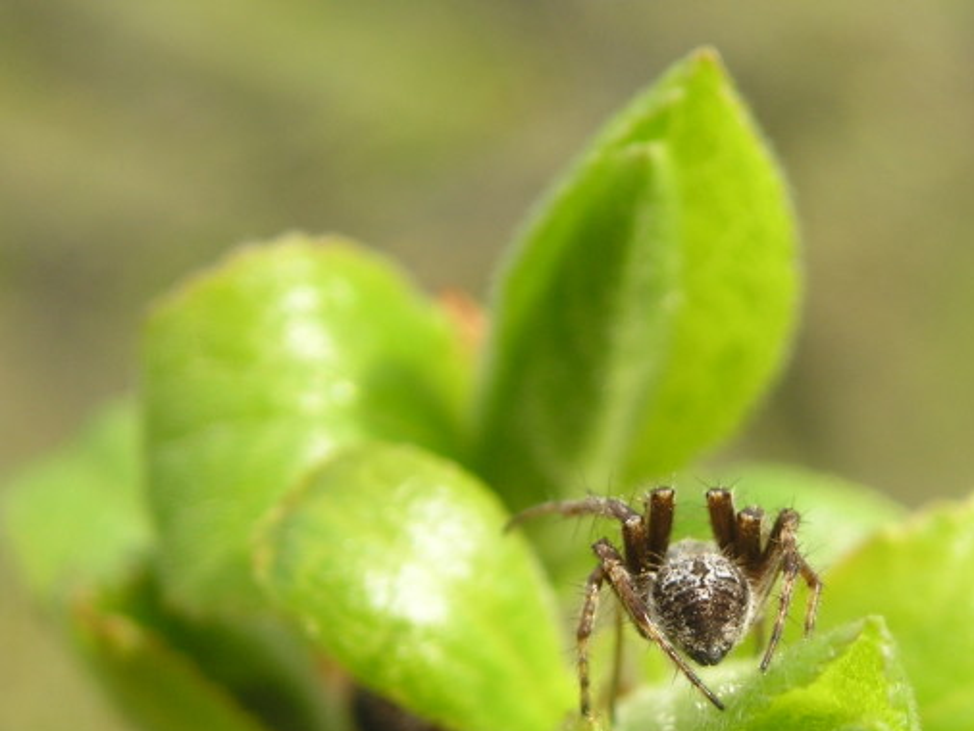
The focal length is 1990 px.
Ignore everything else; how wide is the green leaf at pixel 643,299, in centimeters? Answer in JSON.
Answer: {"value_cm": 0.9}
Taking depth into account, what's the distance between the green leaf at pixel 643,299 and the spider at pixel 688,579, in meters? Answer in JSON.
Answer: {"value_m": 0.009}
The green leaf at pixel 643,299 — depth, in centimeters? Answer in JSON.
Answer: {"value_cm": 5.9}
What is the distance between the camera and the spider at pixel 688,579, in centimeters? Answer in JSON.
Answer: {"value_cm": 5.6}
